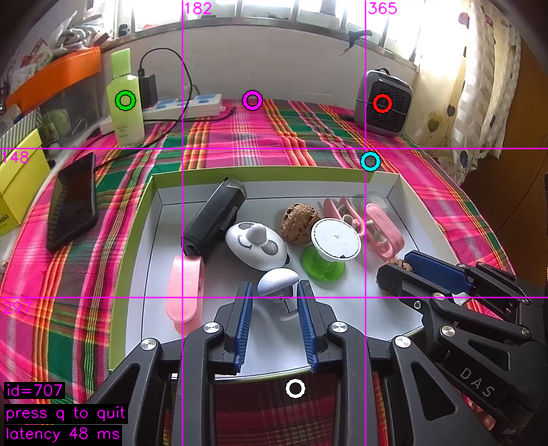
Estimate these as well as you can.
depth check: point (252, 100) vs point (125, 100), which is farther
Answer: point (252, 100)
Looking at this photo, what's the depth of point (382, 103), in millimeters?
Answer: 312
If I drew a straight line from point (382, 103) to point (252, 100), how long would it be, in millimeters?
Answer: 278
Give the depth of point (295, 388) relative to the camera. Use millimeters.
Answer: 98
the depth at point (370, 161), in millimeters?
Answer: 272
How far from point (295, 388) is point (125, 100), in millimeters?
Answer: 355
